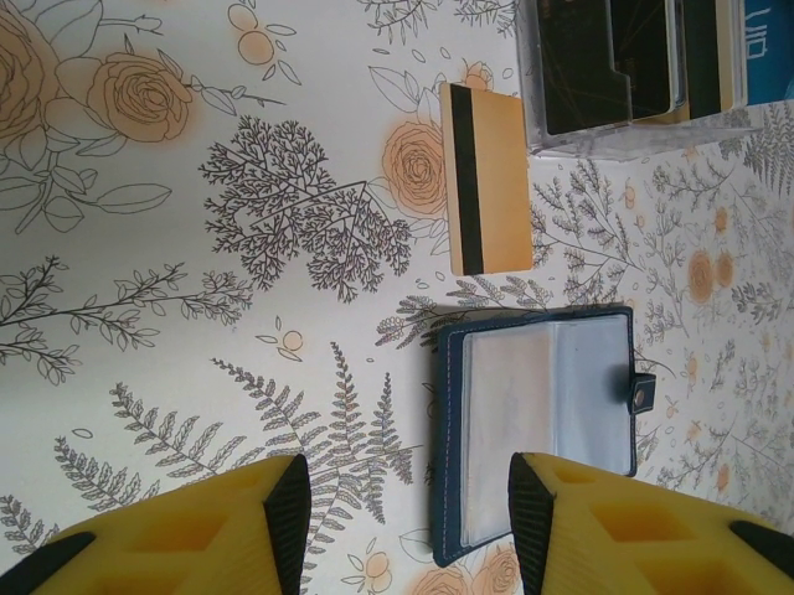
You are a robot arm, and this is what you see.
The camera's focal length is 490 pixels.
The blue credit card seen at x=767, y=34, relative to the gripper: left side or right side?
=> right
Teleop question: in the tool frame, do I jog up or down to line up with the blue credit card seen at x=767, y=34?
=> up
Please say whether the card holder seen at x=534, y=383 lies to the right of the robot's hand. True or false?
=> true
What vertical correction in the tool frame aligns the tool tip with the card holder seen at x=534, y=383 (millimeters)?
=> down: 67 millimeters
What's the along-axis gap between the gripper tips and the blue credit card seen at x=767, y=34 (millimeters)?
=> 178 millimeters
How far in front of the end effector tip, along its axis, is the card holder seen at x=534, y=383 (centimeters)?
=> 12.3 centimeters
